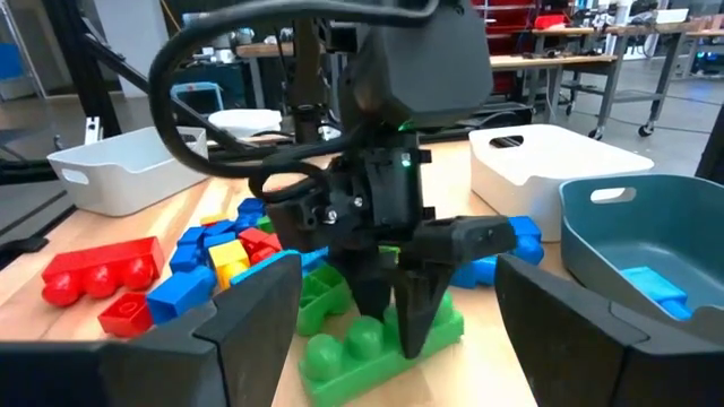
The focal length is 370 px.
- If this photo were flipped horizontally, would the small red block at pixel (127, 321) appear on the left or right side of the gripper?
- right
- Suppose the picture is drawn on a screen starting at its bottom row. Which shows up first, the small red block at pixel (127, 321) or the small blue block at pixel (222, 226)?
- the small red block
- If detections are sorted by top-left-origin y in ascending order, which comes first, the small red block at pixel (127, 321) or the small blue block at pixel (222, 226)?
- the small blue block
